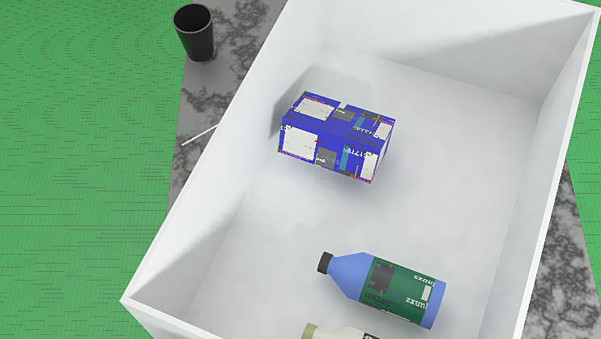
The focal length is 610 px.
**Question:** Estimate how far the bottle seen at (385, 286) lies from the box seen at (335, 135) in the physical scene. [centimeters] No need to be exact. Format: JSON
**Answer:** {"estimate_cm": 23}

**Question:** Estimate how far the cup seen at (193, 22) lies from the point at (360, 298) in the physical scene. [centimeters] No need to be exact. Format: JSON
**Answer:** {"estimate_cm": 57}

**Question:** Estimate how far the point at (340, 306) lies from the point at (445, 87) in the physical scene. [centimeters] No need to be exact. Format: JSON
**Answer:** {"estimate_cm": 42}

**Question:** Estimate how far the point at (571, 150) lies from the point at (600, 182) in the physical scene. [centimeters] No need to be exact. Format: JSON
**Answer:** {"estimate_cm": 14}

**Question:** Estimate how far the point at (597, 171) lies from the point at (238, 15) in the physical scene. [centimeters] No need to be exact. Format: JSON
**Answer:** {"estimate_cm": 144}

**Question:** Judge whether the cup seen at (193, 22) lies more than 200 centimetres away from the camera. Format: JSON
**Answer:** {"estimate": false}

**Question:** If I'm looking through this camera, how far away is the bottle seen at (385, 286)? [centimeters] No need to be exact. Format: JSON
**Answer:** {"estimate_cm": 81}

